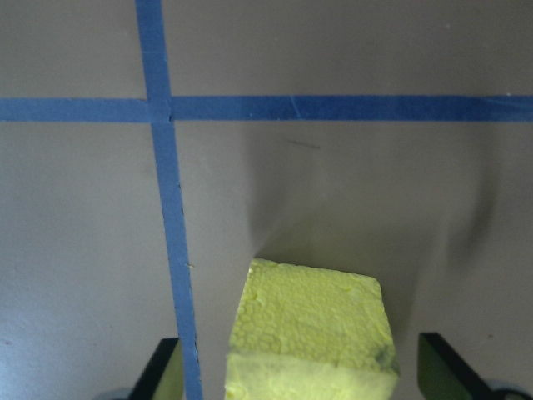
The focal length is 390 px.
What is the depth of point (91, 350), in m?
0.216
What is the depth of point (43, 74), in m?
0.157
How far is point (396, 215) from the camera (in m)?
0.165
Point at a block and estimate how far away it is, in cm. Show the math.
Pixel: (311, 337)
Endpoints: (232, 329), (390, 329)
Size in pixels = 390 − 232 = 158 px
True size ≈ 6.0 cm
Depth = focal length × true size ÷ size in pixels = 390 × 6.0 ÷ 158 = 14.8 cm
